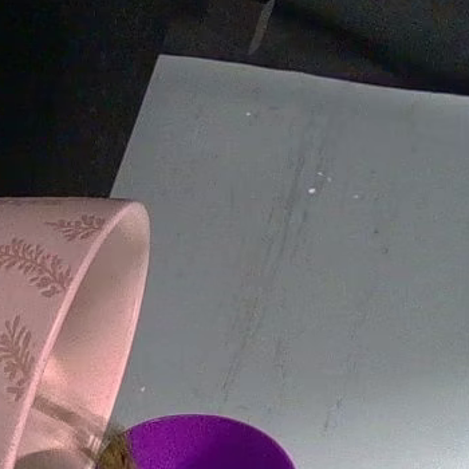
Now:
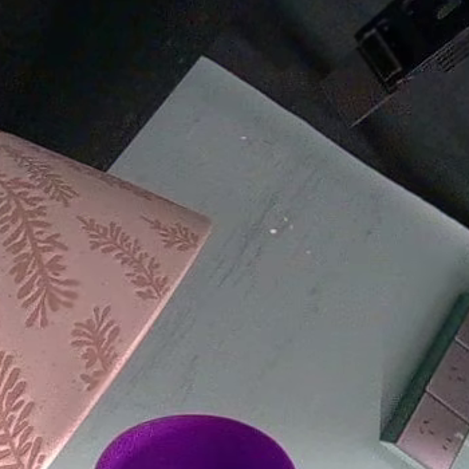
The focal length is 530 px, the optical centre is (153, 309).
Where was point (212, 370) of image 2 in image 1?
[300, 348]
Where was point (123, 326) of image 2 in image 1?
[35, 328]
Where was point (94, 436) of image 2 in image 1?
hidden
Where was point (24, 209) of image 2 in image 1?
out of view
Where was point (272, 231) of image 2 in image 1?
[311, 190]
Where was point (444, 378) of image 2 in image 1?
out of view
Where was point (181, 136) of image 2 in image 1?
[187, 137]
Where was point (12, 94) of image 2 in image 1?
out of view
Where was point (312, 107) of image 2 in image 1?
[302, 56]
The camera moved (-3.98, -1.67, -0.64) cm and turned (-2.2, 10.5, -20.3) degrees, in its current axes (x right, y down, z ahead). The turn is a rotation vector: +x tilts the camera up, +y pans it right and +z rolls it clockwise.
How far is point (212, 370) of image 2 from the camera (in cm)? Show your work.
Same point in image 1: (300, 348)
Lens distortion: small
With the camera's turn undone = (300, 348) rotated by (2.2, -10.5, 20.3) degrees = (183, 357)
Disparity in x = 183 - 212 = -29 px
Pixels from centre = 183 - 153 = 30 px
Depth = (focal length · move right - pixels from centre · move ahead) / disparity = (530 · (-3.98) - 30 · (-0.64)) / (-29) = (-2109.4 - (-19.2)) / (-29) = -2090.2 / (-29) = 72.1 cm
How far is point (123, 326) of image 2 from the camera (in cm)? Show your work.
Same point in image 1: (35, 328)
Lens distortion: small
With the camera's turn undone = (35, 328) rotated by (2.2, -10.5, 20.3) degrees = (-66, 246)
Disparity in x = -66 - 123 = -189 px
Pixels from centre = -66 - 153 = -219 px
Depth = (focal length · move right - pixels from centre · move ahead) / disparity = (530 · (-3.98) - (-219) · (-0.64)) / (-189) = (-2109.4 - 140.16) / (-189) = -2249.56 / (-189) = 11.9 cm
